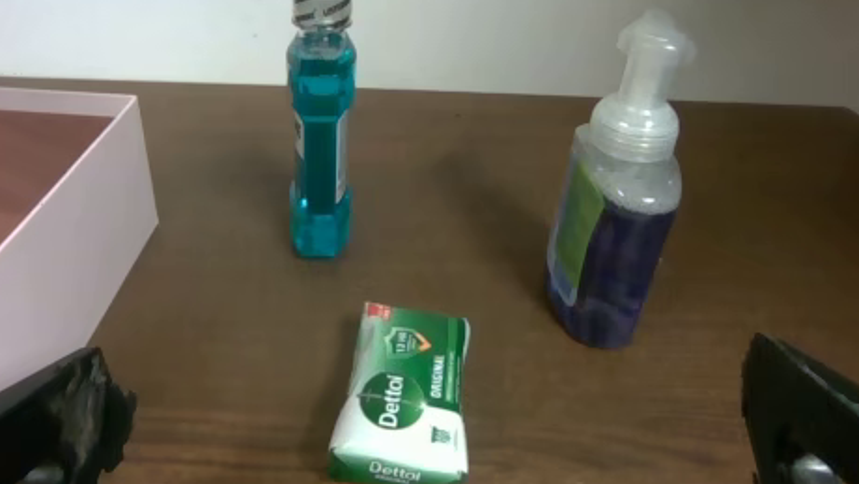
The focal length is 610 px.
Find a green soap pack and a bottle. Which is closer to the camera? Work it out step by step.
Green soap pack: pixel (398, 441), depth: about 24.3 cm
Bottle: pixel (622, 191), depth: about 29.4 cm
Compare the depths: 24.3 < 29.4
Answer: green soap pack
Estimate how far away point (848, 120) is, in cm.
64.5
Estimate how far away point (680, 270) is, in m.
0.401
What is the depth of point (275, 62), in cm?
61.3
